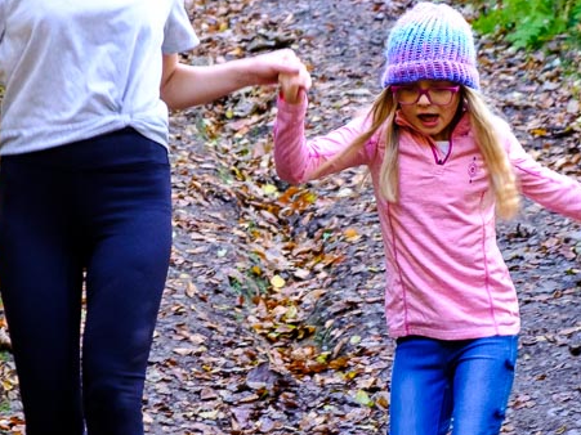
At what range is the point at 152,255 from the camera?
4.25 m

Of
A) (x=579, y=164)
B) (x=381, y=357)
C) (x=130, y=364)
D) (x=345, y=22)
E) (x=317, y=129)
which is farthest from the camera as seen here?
(x=345, y=22)

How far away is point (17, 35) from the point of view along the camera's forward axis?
4.21m

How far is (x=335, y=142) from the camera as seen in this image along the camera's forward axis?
16.3 ft

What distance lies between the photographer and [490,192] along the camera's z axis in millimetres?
4799

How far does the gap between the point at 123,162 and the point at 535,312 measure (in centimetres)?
367

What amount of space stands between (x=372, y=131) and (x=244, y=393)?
8.17 feet

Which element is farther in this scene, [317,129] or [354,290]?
[317,129]

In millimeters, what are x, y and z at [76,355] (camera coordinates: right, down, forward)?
(-683, 443, 4326)

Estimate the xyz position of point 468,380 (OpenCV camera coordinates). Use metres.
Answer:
(0.61, 0.56, 4.63)

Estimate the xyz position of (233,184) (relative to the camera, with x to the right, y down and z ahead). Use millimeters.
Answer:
(-407, -236, 9741)

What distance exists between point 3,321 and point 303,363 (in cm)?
161

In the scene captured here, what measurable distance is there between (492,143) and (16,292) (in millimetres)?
1717

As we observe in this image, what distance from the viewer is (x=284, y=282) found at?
8472 millimetres

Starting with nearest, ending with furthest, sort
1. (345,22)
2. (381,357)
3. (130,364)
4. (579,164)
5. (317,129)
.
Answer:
(130,364)
(381,357)
(579,164)
(317,129)
(345,22)

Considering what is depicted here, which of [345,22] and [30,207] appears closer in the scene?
[30,207]

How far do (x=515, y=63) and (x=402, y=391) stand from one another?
6.40 m

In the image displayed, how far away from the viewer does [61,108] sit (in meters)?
4.18

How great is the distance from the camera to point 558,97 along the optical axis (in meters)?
9.79

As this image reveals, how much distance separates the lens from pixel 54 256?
426 centimetres

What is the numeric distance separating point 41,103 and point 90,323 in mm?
698

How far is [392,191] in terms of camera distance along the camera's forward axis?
15.9 ft
